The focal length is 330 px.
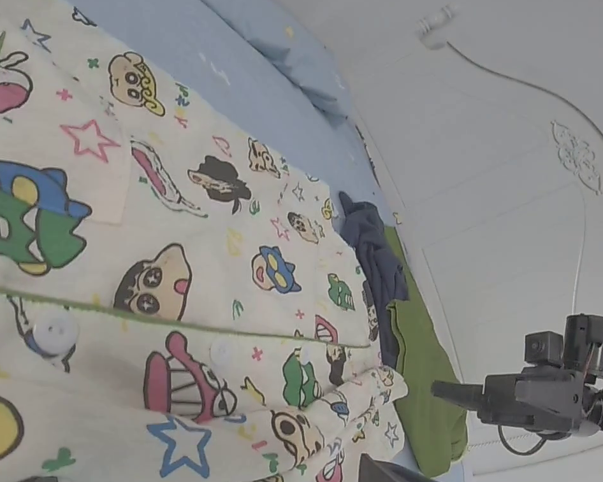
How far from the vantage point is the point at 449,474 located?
1.745 ft

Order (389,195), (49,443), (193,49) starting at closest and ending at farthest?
(49,443)
(193,49)
(389,195)

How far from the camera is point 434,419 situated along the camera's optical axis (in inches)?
15.45

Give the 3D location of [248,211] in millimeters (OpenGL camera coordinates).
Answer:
(-40, 23, -254)

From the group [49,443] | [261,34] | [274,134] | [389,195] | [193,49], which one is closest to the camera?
[49,443]

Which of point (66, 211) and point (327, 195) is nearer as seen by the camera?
point (66, 211)

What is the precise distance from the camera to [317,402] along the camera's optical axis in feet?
0.674

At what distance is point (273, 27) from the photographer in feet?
1.924

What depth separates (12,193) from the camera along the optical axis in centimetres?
9.6

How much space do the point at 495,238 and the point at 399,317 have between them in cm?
63.0

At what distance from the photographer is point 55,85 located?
13.1cm

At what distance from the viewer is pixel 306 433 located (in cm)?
15.7

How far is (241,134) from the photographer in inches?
11.89

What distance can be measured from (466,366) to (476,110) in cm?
72.7

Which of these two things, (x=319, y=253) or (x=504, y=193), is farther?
(x=504, y=193)

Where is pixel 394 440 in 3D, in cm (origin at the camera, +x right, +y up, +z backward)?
(10.4, -19.6, -30.4)

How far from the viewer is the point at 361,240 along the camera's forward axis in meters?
0.441

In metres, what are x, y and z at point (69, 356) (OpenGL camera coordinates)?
(-0.078, -0.038, -0.090)

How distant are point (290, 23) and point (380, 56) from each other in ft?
2.357

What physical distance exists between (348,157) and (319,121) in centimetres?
13.8

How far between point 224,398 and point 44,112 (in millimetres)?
160

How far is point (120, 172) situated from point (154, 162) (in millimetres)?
37

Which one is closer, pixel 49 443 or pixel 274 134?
pixel 49 443
